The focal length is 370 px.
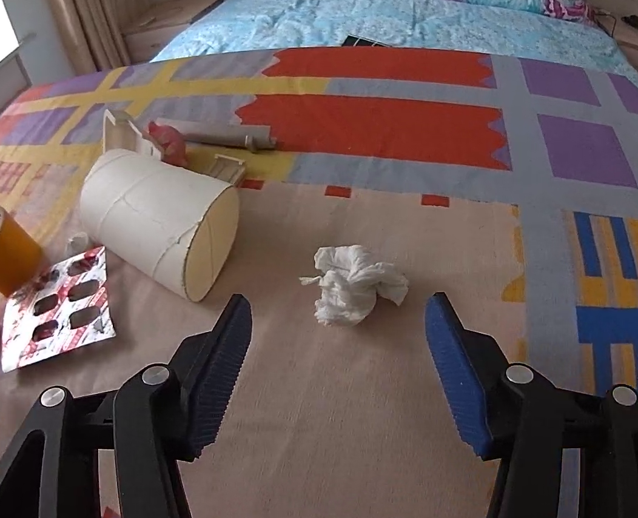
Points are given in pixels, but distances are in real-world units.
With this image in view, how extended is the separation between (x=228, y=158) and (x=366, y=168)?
0.229 ft

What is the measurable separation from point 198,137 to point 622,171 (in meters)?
0.24

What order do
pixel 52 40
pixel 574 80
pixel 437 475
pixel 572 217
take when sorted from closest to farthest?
pixel 437 475 < pixel 572 217 < pixel 574 80 < pixel 52 40

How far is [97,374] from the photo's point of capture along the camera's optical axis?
13.3 centimetres

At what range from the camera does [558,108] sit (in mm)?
177

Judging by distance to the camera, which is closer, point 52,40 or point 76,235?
point 76,235

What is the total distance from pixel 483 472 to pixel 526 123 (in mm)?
174

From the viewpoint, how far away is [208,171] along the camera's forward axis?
18.4 cm

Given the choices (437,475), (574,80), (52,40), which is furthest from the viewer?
(52,40)

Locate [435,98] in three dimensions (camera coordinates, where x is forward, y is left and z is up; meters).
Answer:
(0.194, -0.067, 0.092)

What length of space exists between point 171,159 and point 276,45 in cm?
75.2

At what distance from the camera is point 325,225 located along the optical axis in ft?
0.51

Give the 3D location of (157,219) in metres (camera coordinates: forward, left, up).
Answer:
(0.137, 0.064, 0.014)

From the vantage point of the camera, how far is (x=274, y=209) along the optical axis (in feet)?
0.54

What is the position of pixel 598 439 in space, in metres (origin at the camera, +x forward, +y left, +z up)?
(0.055, -0.057, -0.041)

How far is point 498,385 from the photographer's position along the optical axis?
72 mm

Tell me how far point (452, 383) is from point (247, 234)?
0.349 ft

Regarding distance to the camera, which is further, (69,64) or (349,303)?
(69,64)

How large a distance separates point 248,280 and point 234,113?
12.0 centimetres

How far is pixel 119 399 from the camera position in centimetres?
6.8

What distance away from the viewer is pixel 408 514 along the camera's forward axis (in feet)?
0.31

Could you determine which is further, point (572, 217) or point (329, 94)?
point (329, 94)

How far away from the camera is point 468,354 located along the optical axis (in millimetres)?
83
